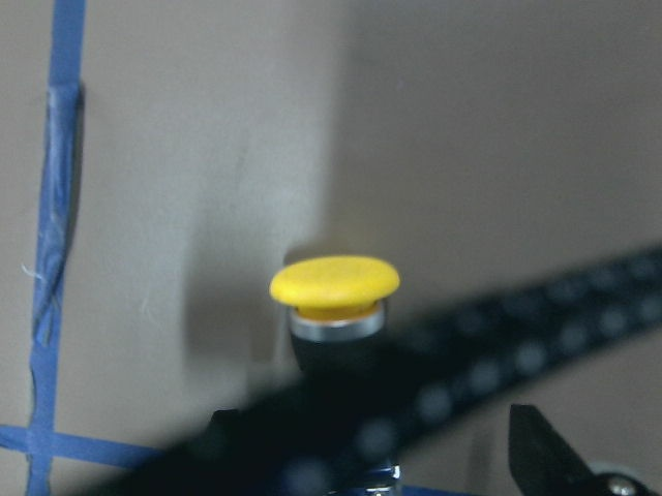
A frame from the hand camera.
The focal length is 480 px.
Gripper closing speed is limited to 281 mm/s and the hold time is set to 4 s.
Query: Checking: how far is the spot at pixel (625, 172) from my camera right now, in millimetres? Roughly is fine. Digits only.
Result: 165
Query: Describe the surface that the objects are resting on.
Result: It is a plain greyish surface with strips of blue tape on it.
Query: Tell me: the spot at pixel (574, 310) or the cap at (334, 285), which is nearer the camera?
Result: cap at (334, 285)
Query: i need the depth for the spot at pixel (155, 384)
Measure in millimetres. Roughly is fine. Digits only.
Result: 179
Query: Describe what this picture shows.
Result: An object with a rounded yellow top and a silvery band stands on a grey surface marked with blue tape, partly hidden by a blurry black bar with a row of light dots.
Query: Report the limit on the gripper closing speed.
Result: The gripper closing speed is limited to 281 mm/s.
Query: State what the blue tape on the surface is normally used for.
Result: Tape like this is normally used to mark out areas or stick things down.
